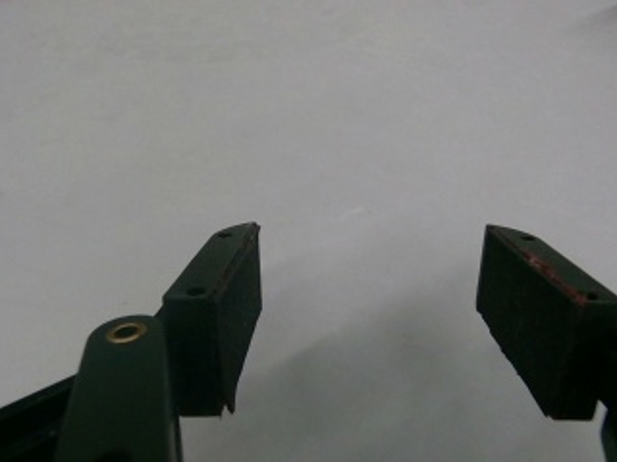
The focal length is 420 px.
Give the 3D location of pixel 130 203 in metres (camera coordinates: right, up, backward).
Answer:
(-0.068, 0.011, -0.163)

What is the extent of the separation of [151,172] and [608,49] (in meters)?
0.23

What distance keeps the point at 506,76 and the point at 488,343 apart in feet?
0.46

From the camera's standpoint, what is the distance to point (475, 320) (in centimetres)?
11.9

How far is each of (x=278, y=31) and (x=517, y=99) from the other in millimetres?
137

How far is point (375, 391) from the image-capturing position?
109mm

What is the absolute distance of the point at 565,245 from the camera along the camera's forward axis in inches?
5.18

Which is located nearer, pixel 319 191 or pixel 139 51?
pixel 319 191

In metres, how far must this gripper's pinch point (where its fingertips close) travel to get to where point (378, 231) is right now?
0.03

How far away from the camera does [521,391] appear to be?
10.5cm

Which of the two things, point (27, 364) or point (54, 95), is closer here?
point (27, 364)

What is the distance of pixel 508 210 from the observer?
0.470 ft

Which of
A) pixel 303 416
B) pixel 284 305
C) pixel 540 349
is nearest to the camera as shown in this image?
pixel 540 349

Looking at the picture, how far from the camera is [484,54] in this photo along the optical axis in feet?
0.68

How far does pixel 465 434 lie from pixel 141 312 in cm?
9.9

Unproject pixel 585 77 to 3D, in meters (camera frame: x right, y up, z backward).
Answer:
(0.130, 0.072, -0.188)

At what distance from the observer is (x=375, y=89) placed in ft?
0.64

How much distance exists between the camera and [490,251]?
0.302 ft

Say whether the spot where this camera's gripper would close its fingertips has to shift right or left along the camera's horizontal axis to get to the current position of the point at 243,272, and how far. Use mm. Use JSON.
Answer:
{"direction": "left", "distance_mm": 29}

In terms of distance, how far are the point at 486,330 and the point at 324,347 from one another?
0.152 feet

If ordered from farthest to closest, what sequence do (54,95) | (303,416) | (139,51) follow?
(139,51) > (54,95) > (303,416)

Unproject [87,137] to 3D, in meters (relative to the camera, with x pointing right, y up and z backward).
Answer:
(-0.099, 0.042, -0.192)

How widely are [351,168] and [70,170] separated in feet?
0.39

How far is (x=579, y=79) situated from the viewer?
0.616 feet

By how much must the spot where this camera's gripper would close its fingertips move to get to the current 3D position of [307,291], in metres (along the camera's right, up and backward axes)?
(-0.016, -0.012, -0.019)

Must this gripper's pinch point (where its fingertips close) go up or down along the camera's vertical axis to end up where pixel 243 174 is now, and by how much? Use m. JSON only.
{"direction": "up", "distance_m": 0.029}
